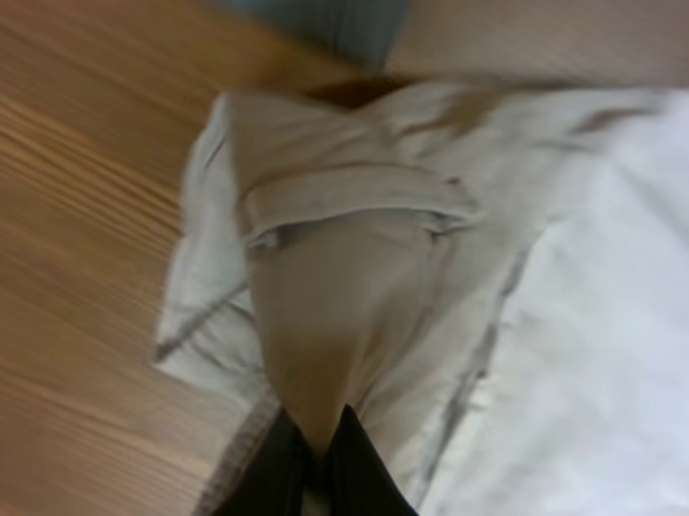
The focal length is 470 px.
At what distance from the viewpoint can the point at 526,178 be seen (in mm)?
240

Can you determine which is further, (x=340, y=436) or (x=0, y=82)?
(x=0, y=82)

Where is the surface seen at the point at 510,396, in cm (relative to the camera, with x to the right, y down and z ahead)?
(9.6, 8.1, 27.6)

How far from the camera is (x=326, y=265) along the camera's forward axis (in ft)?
0.817

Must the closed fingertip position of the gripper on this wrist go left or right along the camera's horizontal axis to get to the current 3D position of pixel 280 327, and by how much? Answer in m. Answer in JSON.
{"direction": "left", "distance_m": 0.030}

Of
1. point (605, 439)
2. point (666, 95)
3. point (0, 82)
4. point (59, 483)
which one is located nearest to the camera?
point (666, 95)

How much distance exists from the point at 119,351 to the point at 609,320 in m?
0.291

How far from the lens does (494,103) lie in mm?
230

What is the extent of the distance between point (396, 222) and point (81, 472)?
286mm

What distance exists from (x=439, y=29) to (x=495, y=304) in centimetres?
14.5

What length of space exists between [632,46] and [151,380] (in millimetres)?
320

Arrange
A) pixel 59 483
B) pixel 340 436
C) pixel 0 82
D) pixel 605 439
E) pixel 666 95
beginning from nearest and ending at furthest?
pixel 340 436, pixel 666 95, pixel 0 82, pixel 605 439, pixel 59 483

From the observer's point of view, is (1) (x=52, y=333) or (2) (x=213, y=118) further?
(1) (x=52, y=333)

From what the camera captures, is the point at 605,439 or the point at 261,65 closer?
the point at 261,65

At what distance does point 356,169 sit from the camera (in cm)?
23.9

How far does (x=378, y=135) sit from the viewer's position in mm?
236

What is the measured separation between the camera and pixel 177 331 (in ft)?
0.920

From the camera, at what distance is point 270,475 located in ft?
0.206

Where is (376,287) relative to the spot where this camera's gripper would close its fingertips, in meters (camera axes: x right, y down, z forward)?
(0.023, -0.018, 0.157)

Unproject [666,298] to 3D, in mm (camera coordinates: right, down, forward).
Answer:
(172, 22, 257)

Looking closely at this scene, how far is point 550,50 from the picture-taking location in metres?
0.223

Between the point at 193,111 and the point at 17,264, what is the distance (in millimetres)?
151

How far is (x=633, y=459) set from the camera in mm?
283

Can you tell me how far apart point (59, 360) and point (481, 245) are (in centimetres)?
27.3

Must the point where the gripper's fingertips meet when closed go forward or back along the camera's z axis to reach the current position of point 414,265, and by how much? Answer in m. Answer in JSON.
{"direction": "forward", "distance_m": 0.158}

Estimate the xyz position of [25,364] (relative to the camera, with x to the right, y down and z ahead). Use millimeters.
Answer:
(-213, 71, 297)

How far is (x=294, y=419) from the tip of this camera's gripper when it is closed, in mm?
14
